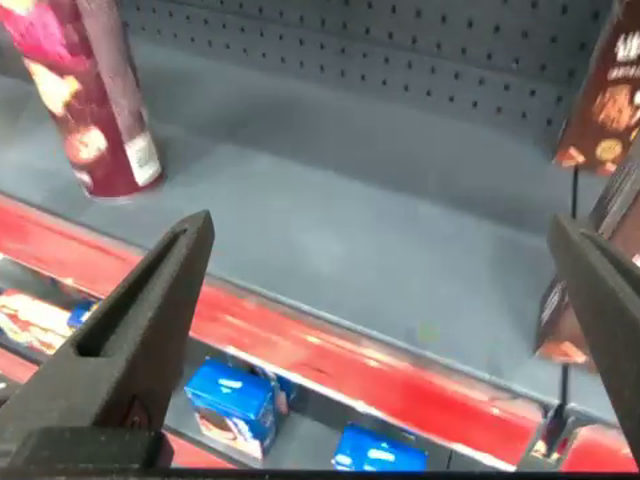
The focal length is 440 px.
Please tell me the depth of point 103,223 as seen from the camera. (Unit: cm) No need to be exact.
Looks like 33 centimeters.
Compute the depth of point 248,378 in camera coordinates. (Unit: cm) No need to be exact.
Close to 55 centimeters.
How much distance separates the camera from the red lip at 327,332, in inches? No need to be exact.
Maybe 11 inches.
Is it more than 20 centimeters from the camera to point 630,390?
No.
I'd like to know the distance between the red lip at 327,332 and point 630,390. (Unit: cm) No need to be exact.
It's about 20 centimeters.
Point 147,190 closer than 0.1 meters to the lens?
No.
